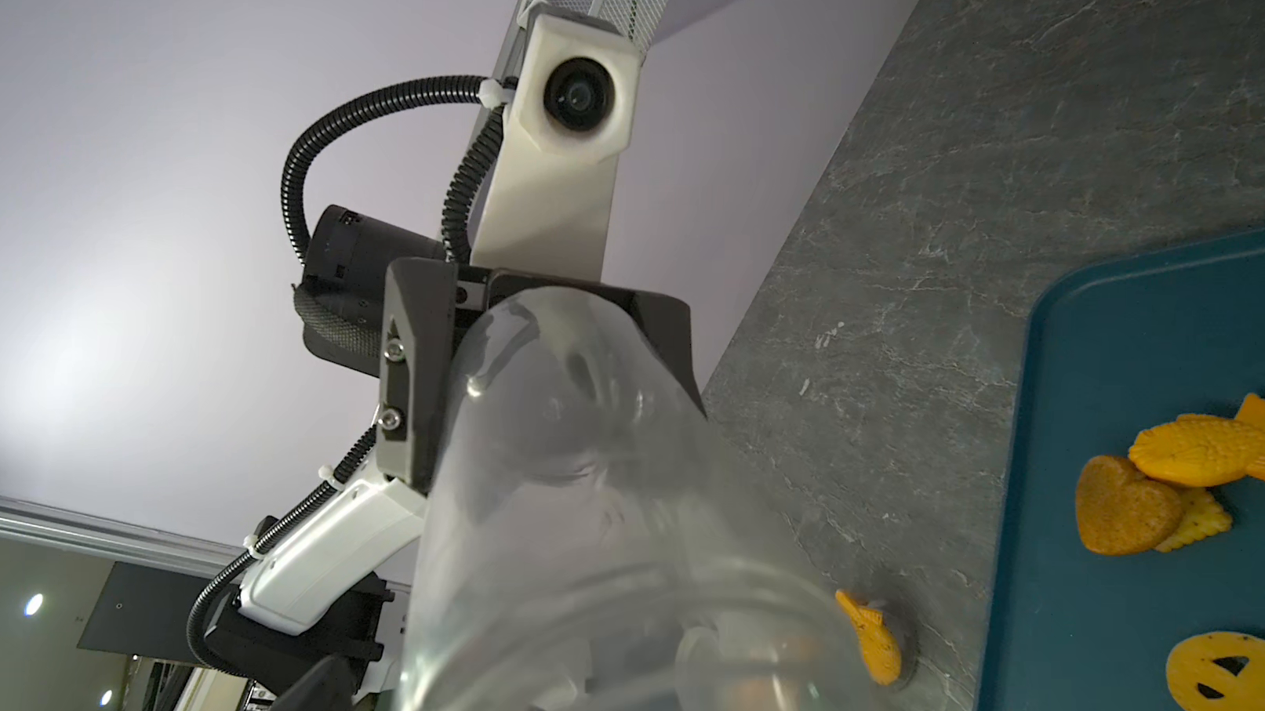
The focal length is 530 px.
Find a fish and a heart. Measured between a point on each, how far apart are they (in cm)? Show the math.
Fish: at (1194, 451), depth ≈ 26.1 cm
Heart: at (1131, 510), depth ≈ 27.5 cm
Offset in the image plane ≈ 3.4 cm
Depth offset = 27.5 - 26.1 = 1.4 cm
Distance = sqrt(offset in the image plane^2 + depth offset^2) = sqrt(3.4^2 + 1.4^2) = 3.7 cm
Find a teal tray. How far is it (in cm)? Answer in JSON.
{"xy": [1162, 334], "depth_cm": 30.3}
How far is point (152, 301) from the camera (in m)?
0.592
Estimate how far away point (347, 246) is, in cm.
23.7
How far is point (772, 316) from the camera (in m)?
0.636
